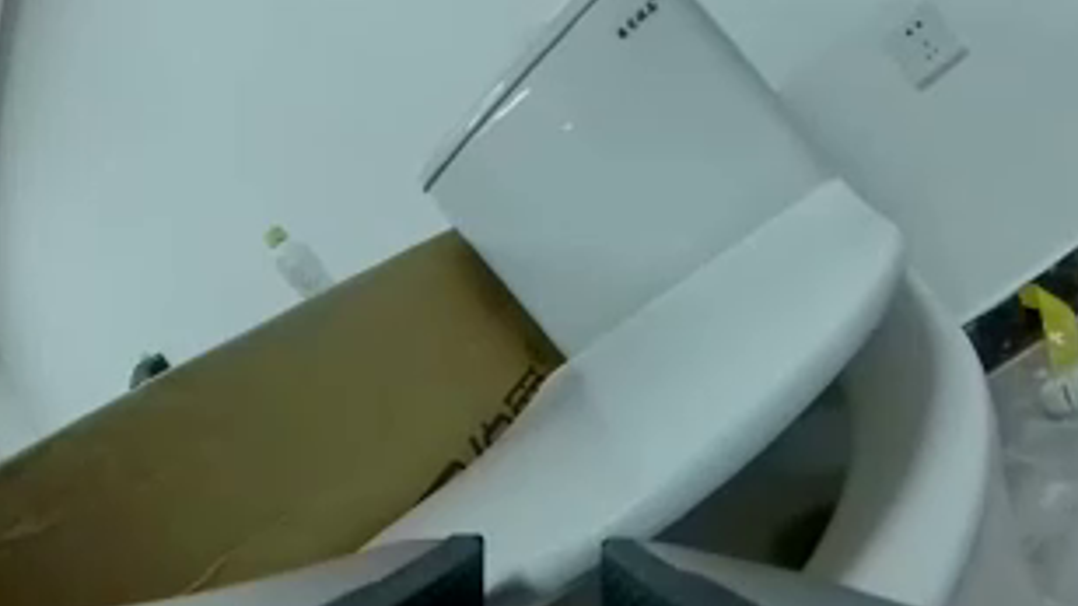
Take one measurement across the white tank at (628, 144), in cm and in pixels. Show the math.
Real size ≈ 33.4 cm
Endpoints: (492, 264), (737, 50)
Apparent size = √((737 − 492)² + (264 − 50)²) = 325 px
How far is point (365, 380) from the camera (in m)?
0.437
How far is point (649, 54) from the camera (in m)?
0.457
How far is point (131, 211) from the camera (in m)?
1.297
